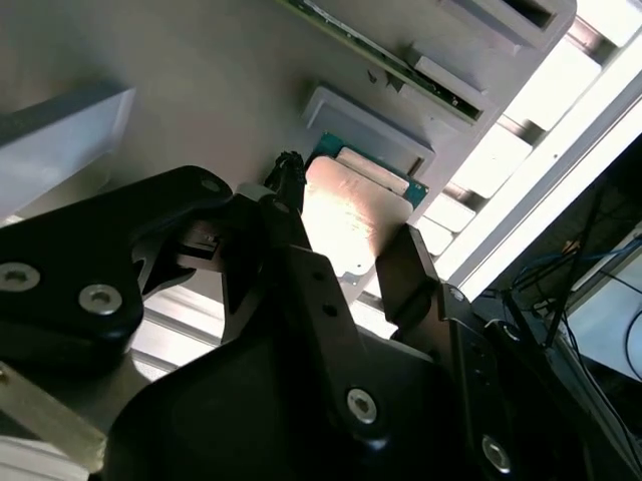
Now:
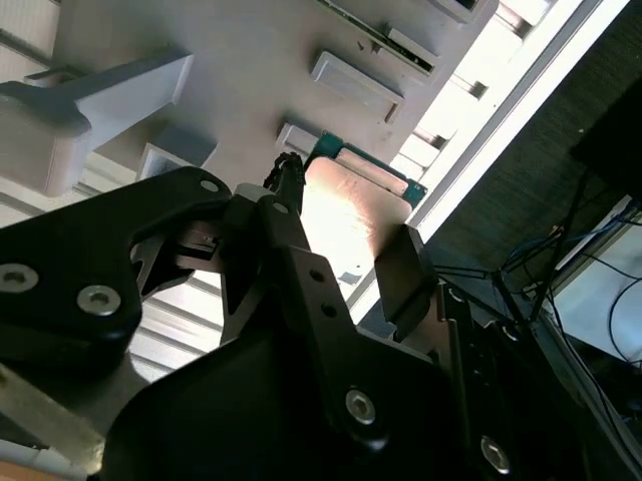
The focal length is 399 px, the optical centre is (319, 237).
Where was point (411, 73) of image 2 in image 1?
[445, 118]
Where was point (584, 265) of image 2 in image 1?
[600, 283]
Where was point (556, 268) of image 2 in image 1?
[572, 288]
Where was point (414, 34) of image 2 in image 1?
[450, 61]
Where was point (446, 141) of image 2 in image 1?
[486, 200]
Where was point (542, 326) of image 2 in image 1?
[556, 350]
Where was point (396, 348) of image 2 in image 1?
on the gripper
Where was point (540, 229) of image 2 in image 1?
[552, 244]
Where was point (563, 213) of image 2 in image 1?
[578, 228]
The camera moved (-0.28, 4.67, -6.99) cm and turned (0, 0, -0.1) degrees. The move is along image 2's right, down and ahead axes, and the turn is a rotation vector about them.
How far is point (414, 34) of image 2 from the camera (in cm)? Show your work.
Match in image 1: (450, 61)
Lens distortion: small
Without the rotation = (450, 61) rotated by (0, 0, 0.1) degrees = (450, 61)
Disparity in x = 450 - 414 = 36 px
Pixels from centre = 450 - 319 = 131 px
Depth = (focal length * move right - pixels from centre * move ahead) / disparity = (399 * (-0.28) - 131 * (-6.99)) / 36 = (-111.72 - (-915.69)) / 36 = 803.97 / 36 = 22.3 cm
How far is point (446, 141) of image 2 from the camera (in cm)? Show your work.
Match in image 1: (486, 200)
Lens distortion: small
Without the rotation = (486, 200) rotated by (0, 0, 0.1) degrees = (486, 200)
Disparity in y = 200 - 141 = 59 px
Pixels from centre = 200 - 237 = -37 px
Depth = (focal length * move down - pixels from centre * move ahead) / disparity = (399 * 4.67 - (-37) * (-6.99)) / 59 = (1863.33 - 258.63) / 59 = 1604.7 / 59 = 27.2 cm
